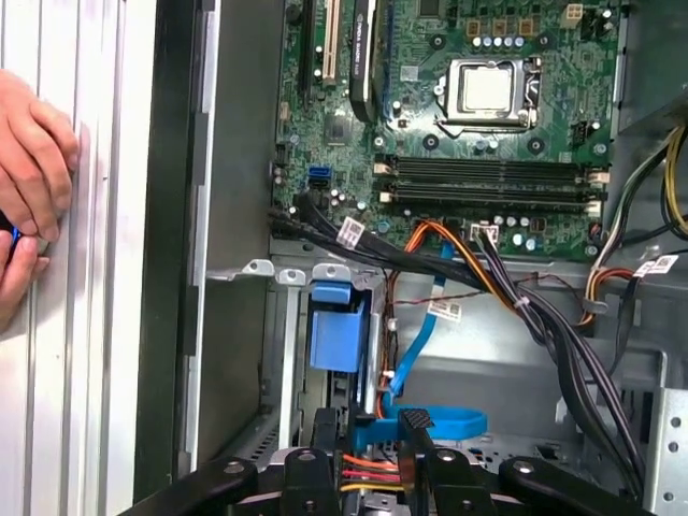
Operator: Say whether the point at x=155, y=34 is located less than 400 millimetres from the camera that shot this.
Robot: Yes.
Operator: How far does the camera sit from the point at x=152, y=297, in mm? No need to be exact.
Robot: The camera is separated from the point at x=152, y=297 by 187 millimetres.
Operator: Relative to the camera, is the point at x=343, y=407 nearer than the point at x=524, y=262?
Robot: Yes.
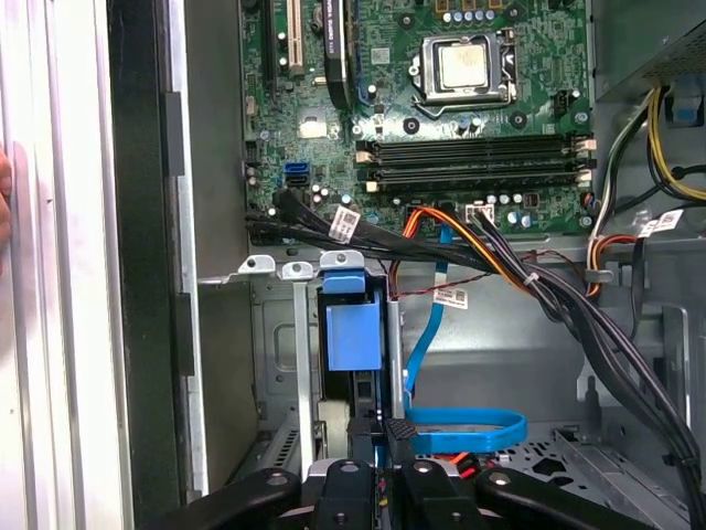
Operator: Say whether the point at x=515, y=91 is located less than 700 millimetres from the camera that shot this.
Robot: Yes.
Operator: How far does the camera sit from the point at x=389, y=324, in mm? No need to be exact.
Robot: The camera is separated from the point at x=389, y=324 by 184 millimetres.
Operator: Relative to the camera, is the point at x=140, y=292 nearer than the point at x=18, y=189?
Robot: Yes.
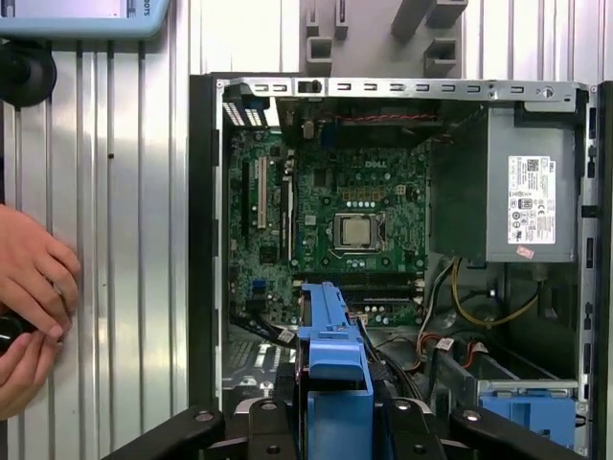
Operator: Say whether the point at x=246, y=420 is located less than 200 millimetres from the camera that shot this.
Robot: Yes.
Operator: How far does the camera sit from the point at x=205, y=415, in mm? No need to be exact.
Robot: The camera is separated from the point at x=205, y=415 by 111 millimetres.
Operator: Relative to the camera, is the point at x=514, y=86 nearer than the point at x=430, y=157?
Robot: Yes.
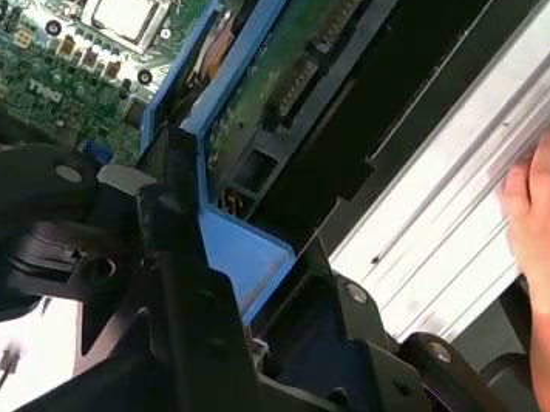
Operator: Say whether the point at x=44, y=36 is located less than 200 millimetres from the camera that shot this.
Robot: No.
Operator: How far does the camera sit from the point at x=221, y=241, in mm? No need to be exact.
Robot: The camera is separated from the point at x=221, y=241 by 124 millimetres.
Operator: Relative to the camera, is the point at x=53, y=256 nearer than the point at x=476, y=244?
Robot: Yes.
